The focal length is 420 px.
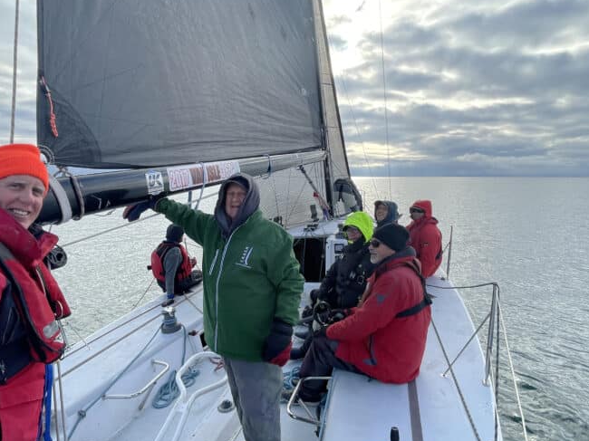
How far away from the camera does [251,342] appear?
6.32 ft

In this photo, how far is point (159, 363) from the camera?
125 inches

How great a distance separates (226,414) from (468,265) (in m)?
13.5

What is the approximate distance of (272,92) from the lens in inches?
164

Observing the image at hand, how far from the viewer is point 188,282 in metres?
4.80

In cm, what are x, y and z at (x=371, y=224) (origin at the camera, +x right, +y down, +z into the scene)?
(72, 3, 402)

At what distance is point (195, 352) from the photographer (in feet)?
11.6

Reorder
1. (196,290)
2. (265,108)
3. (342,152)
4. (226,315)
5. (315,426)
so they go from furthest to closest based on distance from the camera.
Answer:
(342,152), (196,290), (265,108), (315,426), (226,315)

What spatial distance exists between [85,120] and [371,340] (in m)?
2.13

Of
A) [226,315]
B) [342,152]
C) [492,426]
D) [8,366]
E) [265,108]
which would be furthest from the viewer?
[342,152]

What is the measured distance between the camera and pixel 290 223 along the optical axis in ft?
22.2

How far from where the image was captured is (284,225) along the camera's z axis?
21.3ft

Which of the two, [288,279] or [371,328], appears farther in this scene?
[371,328]

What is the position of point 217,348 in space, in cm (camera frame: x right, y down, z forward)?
(-38, 61, 198)

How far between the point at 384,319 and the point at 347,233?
5.18 feet

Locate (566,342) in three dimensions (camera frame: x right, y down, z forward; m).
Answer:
(4.87, 2.20, 8.03)

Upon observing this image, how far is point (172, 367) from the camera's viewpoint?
10.6 ft

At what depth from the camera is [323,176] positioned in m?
7.02

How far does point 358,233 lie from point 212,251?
2.03 meters

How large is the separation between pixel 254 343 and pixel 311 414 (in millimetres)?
1134

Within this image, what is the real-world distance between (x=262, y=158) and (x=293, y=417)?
1.85 m

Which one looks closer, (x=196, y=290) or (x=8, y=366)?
(x=8, y=366)

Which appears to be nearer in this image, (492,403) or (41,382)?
(41,382)
